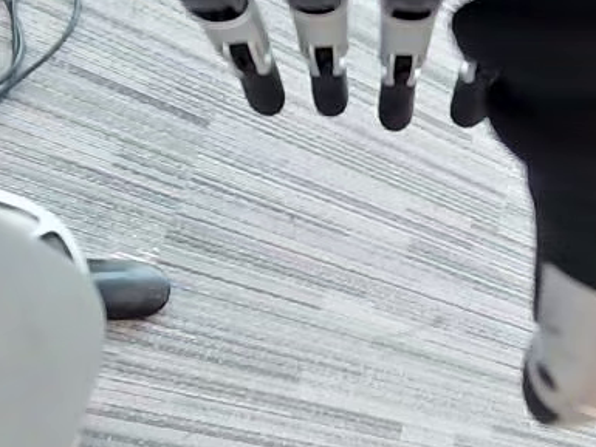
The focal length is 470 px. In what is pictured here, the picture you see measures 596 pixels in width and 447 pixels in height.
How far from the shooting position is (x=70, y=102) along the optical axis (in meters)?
0.588

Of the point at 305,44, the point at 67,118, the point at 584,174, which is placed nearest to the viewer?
the point at 584,174

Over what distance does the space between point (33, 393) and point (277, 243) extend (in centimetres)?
41.1

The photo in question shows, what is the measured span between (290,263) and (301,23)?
505mm

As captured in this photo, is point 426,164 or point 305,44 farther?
point 426,164

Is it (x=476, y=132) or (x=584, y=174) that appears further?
(x=476, y=132)

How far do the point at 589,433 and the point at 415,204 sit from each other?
0.480 metres

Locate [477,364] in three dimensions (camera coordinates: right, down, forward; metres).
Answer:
(0.271, 0.213, 0.685)

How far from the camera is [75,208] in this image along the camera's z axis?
0.583 m

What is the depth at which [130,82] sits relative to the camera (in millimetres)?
605

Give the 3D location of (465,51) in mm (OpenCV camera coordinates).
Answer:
(21, -21, 55)

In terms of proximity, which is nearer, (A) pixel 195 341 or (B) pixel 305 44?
(B) pixel 305 44

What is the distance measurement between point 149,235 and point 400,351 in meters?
0.370

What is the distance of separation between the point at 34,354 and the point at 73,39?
0.481m

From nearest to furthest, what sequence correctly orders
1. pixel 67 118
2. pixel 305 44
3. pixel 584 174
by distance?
1. pixel 584 174
2. pixel 305 44
3. pixel 67 118

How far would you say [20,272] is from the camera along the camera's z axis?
22.1 cm

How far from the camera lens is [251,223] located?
62.8 centimetres

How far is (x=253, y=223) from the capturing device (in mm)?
628

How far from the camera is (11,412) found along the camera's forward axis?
227mm

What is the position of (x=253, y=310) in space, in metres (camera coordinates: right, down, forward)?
(-0.056, 0.111, 0.622)

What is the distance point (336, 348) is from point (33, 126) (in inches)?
17.98

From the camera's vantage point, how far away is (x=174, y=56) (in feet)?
2.031

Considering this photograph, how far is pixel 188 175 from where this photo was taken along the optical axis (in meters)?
0.614
